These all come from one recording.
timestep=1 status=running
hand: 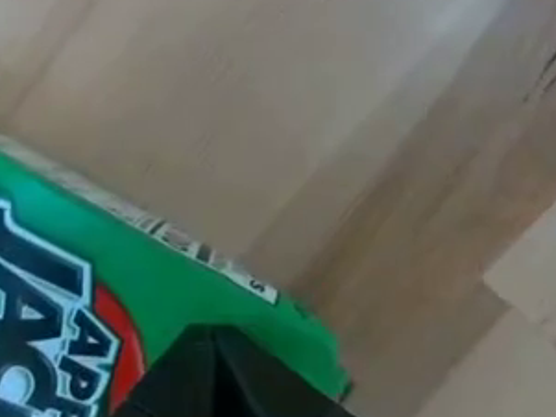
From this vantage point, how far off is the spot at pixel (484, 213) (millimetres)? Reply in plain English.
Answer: In camera coordinates, the spot at pixel (484, 213) has a depth of 148 mm.
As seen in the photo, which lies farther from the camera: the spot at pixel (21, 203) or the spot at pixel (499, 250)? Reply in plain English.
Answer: Of the spot at pixel (21, 203) and the spot at pixel (499, 250), the one farther from the camera is the spot at pixel (499, 250).
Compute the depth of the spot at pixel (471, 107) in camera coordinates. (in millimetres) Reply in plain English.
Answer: The spot at pixel (471, 107) has a depth from the camera of 146 mm.
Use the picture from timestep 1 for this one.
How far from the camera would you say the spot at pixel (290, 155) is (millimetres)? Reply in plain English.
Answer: The z-distance from the camera to the spot at pixel (290, 155) is 144 mm.
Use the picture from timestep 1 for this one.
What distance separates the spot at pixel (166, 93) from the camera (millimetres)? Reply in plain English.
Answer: The image puts the spot at pixel (166, 93) at a depth of 141 mm.
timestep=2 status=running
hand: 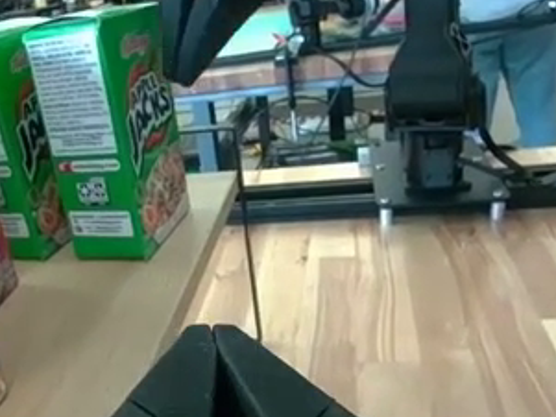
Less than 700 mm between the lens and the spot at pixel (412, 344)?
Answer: yep
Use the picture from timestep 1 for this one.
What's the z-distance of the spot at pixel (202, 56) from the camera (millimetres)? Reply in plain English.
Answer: The spot at pixel (202, 56) appears at a camera distance of 141 mm.
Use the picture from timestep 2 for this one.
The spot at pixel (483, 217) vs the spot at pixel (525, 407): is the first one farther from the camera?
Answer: yep
